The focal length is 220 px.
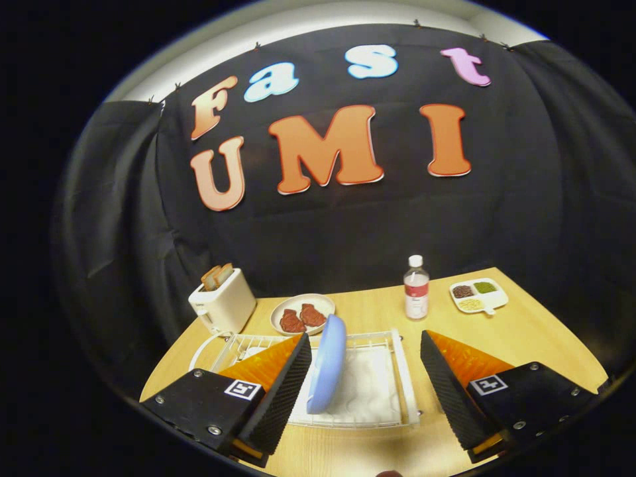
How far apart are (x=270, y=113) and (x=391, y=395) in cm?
92.7

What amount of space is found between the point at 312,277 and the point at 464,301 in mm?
525

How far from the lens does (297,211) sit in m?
0.717

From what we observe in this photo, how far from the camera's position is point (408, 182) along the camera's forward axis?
610mm

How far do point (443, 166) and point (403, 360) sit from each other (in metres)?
0.630

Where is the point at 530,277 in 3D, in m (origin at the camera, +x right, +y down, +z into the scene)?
(0.873, 0.182, 0.566)

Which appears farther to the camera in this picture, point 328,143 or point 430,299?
point 328,143

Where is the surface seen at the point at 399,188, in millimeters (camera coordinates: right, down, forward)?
(247, -182, 622)

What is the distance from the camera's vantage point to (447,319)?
421 millimetres

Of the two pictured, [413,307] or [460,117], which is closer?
[413,307]

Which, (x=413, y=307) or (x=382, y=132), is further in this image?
(x=382, y=132)

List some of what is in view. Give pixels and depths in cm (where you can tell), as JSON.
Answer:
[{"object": "round dish", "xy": [302, 313], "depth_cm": 57.6}, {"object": "white toaster", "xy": [222, 308], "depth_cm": 49.7}, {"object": "wooden table", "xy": [529, 331], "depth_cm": 25.8}, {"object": "blue plate", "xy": [328, 364]}, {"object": "white wire rack", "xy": [396, 371]}, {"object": "white divided tray", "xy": [479, 296], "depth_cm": 43.7}]

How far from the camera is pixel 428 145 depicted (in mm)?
554

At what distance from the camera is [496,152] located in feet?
1.616

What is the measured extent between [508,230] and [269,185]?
875 mm

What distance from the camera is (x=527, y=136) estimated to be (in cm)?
40.3

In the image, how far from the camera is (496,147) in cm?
48.6

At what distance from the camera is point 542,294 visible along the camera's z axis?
536mm
